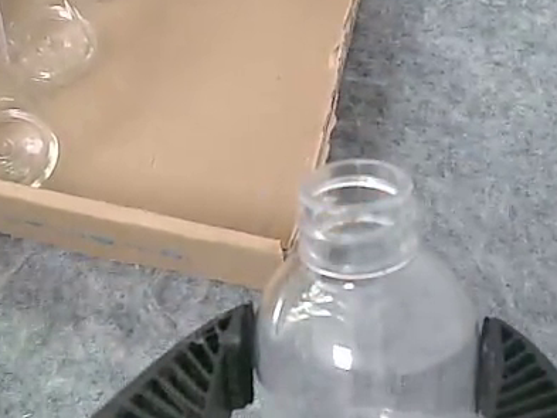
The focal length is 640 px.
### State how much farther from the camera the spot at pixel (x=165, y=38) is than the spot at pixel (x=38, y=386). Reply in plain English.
The spot at pixel (x=165, y=38) sits deeper in the scene than the spot at pixel (x=38, y=386), by 0.067 m.

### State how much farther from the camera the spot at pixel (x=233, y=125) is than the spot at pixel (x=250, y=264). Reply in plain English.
The spot at pixel (x=233, y=125) sits deeper in the scene than the spot at pixel (x=250, y=264), by 0.069 m.

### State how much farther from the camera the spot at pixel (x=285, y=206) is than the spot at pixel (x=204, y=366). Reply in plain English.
The spot at pixel (x=285, y=206) sits deeper in the scene than the spot at pixel (x=204, y=366), by 0.151 m.

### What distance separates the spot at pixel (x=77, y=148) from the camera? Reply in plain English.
The range from the camera to the spot at pixel (x=77, y=148) is 0.282 m.

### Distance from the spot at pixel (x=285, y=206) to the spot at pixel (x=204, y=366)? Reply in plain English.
The spot at pixel (x=204, y=366) and the spot at pixel (x=285, y=206) sit about 0.155 m from each other.

